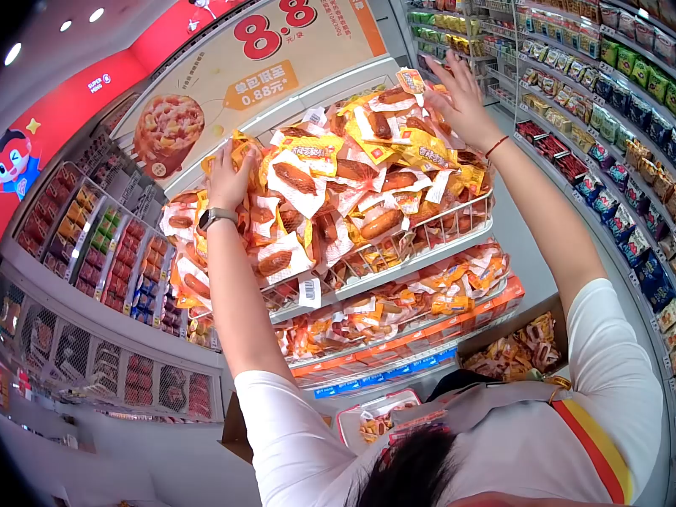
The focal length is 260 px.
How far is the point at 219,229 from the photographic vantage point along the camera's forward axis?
0.367 m

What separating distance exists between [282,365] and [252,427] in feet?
0.351

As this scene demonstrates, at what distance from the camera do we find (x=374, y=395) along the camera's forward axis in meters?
1.317

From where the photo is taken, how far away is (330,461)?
220 millimetres

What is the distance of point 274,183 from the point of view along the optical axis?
37.9 cm

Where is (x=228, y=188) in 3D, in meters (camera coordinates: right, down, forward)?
(-0.181, -0.105, 0.390)

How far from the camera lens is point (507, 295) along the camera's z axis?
0.730m

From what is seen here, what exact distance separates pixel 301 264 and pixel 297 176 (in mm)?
135

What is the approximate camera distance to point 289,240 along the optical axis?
404 mm

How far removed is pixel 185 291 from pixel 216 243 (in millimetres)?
201

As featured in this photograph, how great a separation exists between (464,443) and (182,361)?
2.095 meters

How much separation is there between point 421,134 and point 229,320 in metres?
0.381

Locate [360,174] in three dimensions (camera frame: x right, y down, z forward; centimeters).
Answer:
(3.1, -11.2, 35.5)

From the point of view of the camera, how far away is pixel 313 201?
14.30 inches

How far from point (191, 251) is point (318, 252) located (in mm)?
294

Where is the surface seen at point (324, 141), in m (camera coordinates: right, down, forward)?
(-0.021, -0.167, 0.364)

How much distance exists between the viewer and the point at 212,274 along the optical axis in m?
0.353

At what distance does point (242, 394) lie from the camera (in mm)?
284
